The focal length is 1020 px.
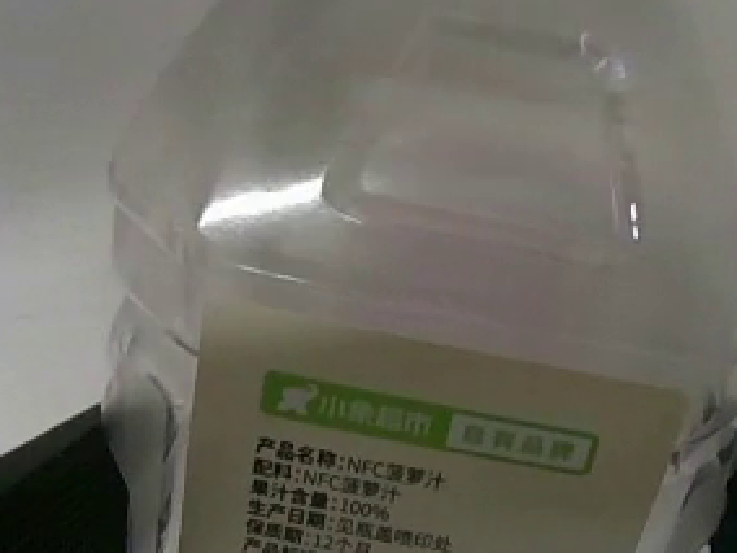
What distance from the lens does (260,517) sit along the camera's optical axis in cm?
11.5

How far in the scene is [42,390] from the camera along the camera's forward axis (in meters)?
0.215

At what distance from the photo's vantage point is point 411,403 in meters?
0.107

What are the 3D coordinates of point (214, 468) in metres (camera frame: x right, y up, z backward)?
(-0.017, -0.021, -0.113)

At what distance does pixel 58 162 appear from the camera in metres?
0.191

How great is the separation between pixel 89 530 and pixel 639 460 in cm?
6.6

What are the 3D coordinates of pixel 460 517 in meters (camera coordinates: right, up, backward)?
(0.010, -0.027, -0.112)

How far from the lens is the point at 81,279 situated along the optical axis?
0.201m

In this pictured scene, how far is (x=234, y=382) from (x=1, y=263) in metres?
0.110

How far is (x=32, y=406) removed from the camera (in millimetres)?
217

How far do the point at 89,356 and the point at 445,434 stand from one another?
0.119 m

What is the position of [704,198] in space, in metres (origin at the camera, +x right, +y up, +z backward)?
(0.058, 0.013, -0.171)

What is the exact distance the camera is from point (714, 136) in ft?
0.552

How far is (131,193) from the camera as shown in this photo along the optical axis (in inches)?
7.39

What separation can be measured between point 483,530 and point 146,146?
0.337 ft

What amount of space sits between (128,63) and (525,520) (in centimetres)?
11.1

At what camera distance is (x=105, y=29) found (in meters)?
0.179

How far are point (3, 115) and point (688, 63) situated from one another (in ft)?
0.393
